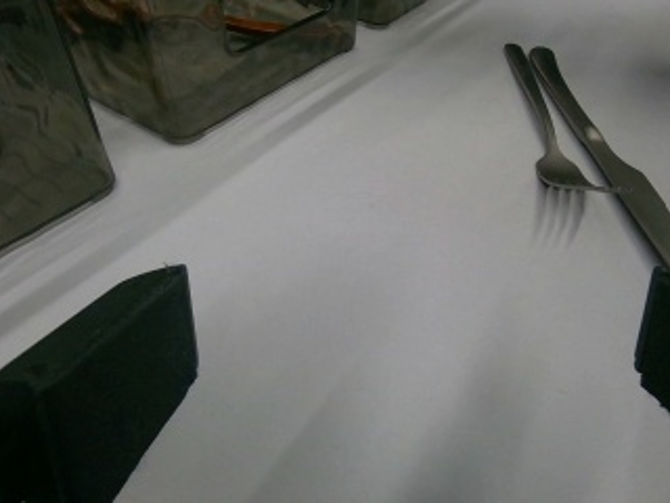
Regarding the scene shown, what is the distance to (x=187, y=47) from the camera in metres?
0.191

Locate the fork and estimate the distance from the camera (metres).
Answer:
(547, 135), 0.233 metres

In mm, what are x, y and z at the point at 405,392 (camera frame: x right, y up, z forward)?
(22, -43, 137)

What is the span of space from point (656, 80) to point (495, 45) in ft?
0.366

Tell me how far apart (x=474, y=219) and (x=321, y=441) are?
11.1 cm

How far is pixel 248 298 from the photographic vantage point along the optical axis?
16.0 cm

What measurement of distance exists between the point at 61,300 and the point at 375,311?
0.342ft

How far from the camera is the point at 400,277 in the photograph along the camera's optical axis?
0.550 feet

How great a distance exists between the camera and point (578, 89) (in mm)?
273

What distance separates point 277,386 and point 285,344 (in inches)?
0.57

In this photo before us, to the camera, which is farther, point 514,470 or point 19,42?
point 19,42

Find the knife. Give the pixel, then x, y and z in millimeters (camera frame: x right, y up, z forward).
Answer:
(610, 166), at (137, 42, 213)

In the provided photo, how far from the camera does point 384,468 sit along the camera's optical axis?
0.402 feet

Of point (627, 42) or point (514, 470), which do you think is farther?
point (627, 42)

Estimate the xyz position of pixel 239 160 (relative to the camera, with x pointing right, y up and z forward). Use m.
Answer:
(-0.043, 0.041, 0.210)

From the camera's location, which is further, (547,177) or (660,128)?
(660,128)

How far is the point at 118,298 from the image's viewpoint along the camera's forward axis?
79mm

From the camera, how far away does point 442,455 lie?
125mm

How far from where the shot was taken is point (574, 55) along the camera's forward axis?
306mm
